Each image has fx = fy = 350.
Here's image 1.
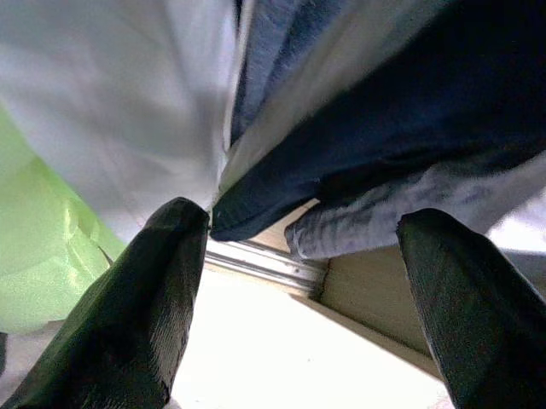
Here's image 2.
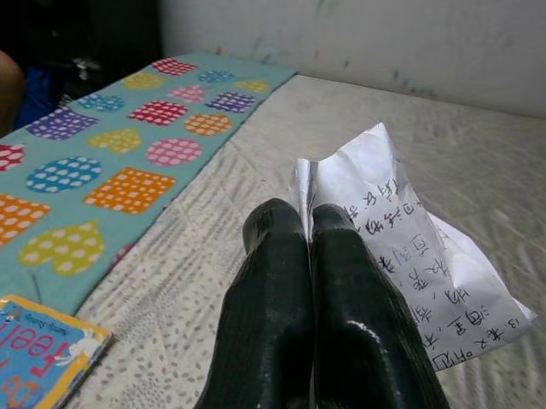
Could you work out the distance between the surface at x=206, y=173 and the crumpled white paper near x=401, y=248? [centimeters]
The straight-line distance between the surface at x=206, y=173 and the crumpled white paper near x=401, y=248 is 66.4 centimeters.
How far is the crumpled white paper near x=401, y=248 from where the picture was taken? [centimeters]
The depth of the crumpled white paper near x=401, y=248 is 10.8 centimeters.
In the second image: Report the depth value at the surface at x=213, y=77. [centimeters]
The range from the camera to the surface at x=213, y=77 is 117.4 centimeters.
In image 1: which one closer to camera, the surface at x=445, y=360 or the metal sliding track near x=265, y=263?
Measured from the camera, the closer of the surface at x=445, y=360 and the metal sliding track near x=265, y=263 is the surface at x=445, y=360.
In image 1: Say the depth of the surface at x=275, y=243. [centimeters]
From the look of it, the surface at x=275, y=243 is 74.0 centimeters from the camera.
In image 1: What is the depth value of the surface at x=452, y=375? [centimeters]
The estimated depth of the surface at x=452, y=375 from the camera is 7.6 centimeters.
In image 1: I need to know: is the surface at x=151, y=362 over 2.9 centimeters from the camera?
Yes.
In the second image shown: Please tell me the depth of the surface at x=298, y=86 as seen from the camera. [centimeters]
Seen from the camera, the surface at x=298, y=86 lies at a depth of 119.3 centimeters.
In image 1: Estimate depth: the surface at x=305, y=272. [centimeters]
The surface at x=305, y=272 has a depth from the camera of 74.9 centimeters.
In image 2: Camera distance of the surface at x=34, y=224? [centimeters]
The camera is separated from the surface at x=34, y=224 by 58.7 centimeters.
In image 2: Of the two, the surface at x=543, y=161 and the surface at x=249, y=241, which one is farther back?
Between the surface at x=543, y=161 and the surface at x=249, y=241, the one lying at greater depth is the surface at x=543, y=161.
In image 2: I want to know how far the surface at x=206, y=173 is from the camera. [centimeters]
The surface at x=206, y=173 has a depth from the camera of 74.2 centimeters.
